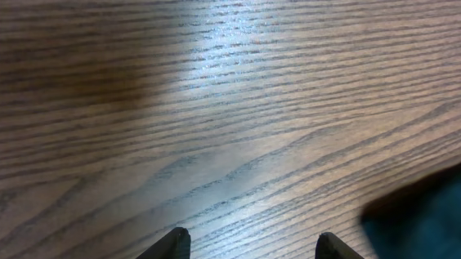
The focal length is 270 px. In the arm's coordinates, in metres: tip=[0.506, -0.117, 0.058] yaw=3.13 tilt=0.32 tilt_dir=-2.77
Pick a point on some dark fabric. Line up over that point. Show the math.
Dark fabric: pixel (444, 245)
Going straight down, the gripper lands at: (221, 171)
Error right in the image ~ 0.176 m
Error up in the image ~ -0.080 m
Image right, in the arm's axes = (cos(yaw), sin(yaw)) = (cos(3.13), sin(3.13)) = (-1.000, 0.012)
Image up, in the arm's axes = (-sin(yaw), cos(yaw)) = (-0.012, -1.000)
Move = error right * image right + error up * image up = 0.176 * (-1.000, 0.012) + (-0.080) * (-0.012, -1.000) = (-0.175, 0.082) m
Goal = tip + move = (0.506, -0.117) + (-0.175, 0.082) = (0.331, -0.035) m
Length of the move = sqrt((-0.175)**2 + 0.082**2) = 0.193 m
Lined up already (within 0.02 m)? 0.193 >= 0.02, so no
